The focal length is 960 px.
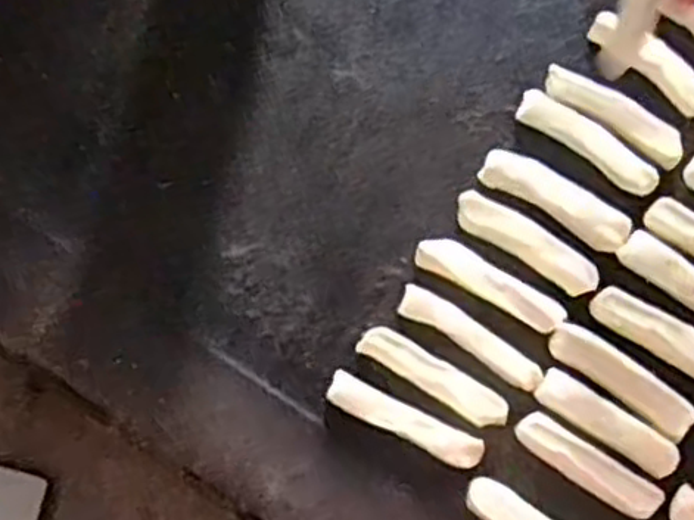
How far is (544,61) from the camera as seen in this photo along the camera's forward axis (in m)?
0.487

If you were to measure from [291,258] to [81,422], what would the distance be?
0.140 m

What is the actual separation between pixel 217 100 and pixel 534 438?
22.6 centimetres

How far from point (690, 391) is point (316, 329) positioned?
180mm

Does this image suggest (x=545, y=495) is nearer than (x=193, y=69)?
Yes

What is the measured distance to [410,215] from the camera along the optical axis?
464mm

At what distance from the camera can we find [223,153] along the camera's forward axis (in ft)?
1.569

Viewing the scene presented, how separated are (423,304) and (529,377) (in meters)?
0.060

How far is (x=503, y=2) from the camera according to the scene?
0.495m

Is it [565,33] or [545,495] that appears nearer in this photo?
[545,495]

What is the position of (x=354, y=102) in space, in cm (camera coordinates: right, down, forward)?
(0.4, -7.9, 48.5)

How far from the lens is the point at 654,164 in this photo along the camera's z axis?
465 millimetres

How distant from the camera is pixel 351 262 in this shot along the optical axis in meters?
0.461

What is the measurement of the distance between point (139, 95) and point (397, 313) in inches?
6.61

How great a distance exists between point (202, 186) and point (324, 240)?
0.216ft

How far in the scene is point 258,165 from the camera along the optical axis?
1.558 feet

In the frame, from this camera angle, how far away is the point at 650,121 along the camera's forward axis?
0.465m

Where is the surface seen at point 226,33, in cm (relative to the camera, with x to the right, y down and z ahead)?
(-6.0, -11.4, 49.3)

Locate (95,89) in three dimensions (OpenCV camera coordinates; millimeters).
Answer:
(-123, -84, 485)

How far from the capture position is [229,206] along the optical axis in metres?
0.472
